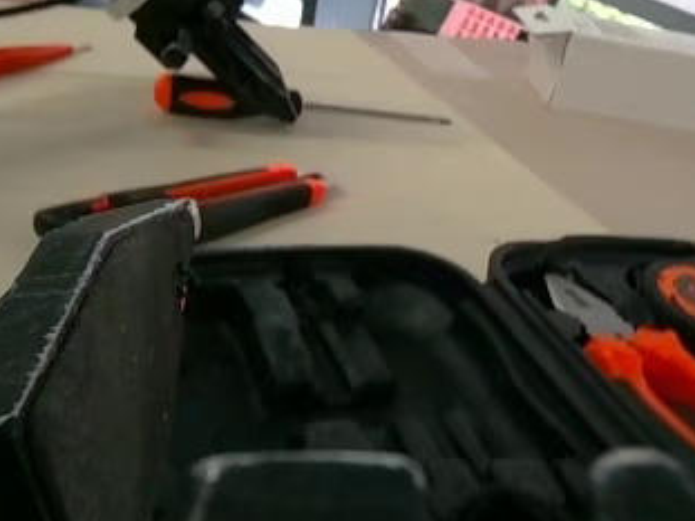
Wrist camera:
> Guess how far the little orange tester screwdriver located at (5, 63) is from the lens. No need to be exact.
about 0.51 metres
> Say the depth of point (336, 309). No need to be exact.
about 0.32 metres
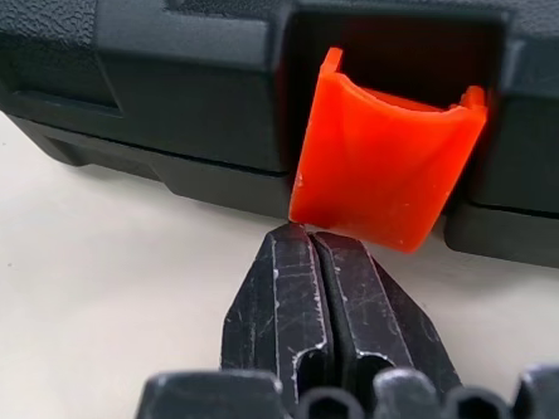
> Guess how far the orange latch located at (387, 162) is from the lens. No need to be exact.
about 0.08 metres
> Say the depth of point (547, 242). No need to be exact.
about 0.10 metres
